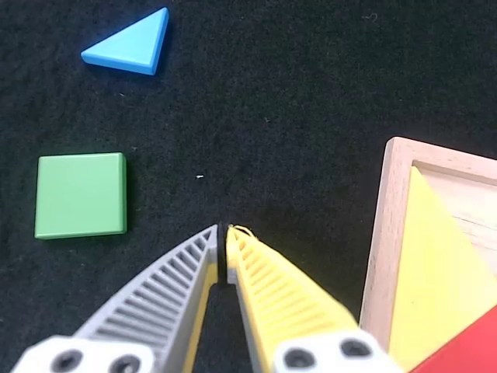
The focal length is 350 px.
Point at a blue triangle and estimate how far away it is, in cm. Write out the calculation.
Pixel: (133, 46)
Endpoints: (122, 30), (147, 75)
Size in the image = sqrt((147 - 122)^2 + (75 - 30)^2) = 51 px
Actual size ≈ 2.5 cm
Depth = focal length * actual size / size in the image = 350 * 2.5 / 51 = 17.2 cm
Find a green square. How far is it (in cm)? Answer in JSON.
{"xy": [81, 195], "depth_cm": 15.1}
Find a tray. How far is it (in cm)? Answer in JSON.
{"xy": [382, 242], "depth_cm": 16.1}
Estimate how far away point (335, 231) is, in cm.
16.2
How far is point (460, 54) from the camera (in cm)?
18.7
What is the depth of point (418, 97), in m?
0.181
